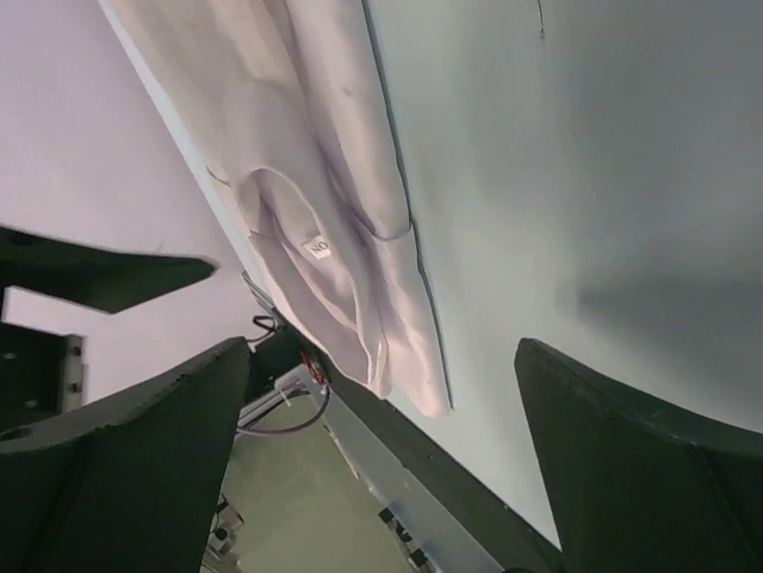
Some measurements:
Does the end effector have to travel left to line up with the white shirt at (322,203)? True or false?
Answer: True
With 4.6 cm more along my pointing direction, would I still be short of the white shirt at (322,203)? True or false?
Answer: True
